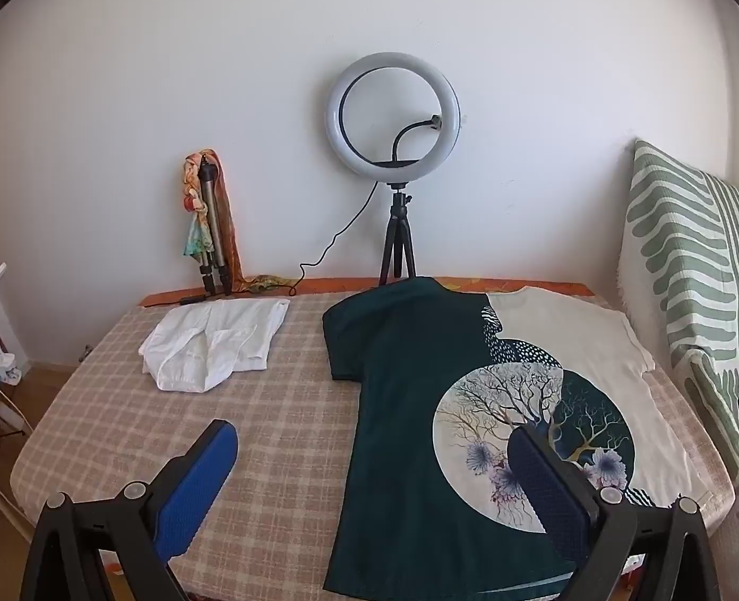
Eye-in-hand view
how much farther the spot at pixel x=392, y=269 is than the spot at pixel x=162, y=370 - 30.0 cm
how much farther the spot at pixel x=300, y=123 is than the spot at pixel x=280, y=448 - 22.6 cm
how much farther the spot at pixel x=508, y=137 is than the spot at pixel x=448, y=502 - 29.3 cm
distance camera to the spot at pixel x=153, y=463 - 31.2 cm
